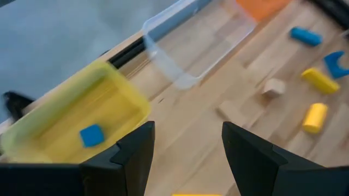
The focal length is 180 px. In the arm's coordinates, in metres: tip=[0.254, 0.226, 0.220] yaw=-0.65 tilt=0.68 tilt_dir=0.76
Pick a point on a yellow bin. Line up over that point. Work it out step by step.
Yellow bin: at (82, 116)
Where the gripper would land: (165, 148)
Gap right in the picture: about -0.152 m
Gap up in the picture: about 0.054 m
Picture right, in the arm's axes = (cos(yaw), sin(yaw)) = (cos(-0.65), sin(-0.65)) = (0.796, -0.605)
Picture up, in the arm's axes = (-sin(yaw), cos(yaw)) = (0.605, 0.796)
Move = gap right * picture right + gap up * picture up = -0.152 * (0.796, -0.605) + 0.054 * (0.605, 0.796) = (-0.088, 0.135) m
Target = tip + move = (0.254, 0.226) + (-0.088, 0.135) = (0.166, 0.361) m
Length of the move = sqrt((-0.088)^2 + 0.135^2) = 0.161 m
Lined up before the move (within 0.02 m)? 0.161 >= 0.02, so no
